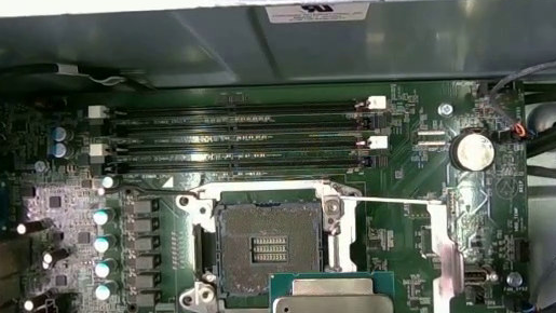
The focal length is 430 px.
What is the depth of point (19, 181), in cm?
24.3
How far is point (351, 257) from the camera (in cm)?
23.6
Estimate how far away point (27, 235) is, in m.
0.240
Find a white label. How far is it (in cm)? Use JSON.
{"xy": [313, 13], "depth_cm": 12.9}
